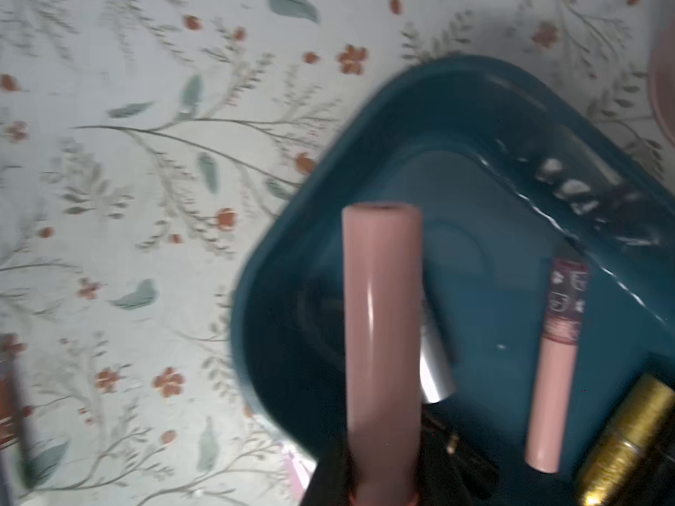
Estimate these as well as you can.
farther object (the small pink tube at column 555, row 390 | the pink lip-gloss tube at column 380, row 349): small pink tube
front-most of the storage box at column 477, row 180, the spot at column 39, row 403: storage box at column 477, row 180
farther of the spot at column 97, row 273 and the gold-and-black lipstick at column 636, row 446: spot at column 97, row 273
